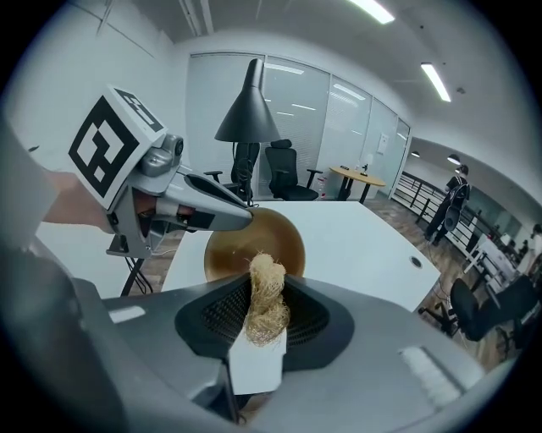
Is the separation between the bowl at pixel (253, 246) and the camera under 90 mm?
Nope.
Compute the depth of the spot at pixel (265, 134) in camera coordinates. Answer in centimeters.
20.2
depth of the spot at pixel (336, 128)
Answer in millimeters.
1848
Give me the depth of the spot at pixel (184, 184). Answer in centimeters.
10.5
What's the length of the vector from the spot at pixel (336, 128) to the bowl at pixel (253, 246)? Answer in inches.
100.1
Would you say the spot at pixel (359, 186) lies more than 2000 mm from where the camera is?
Yep.
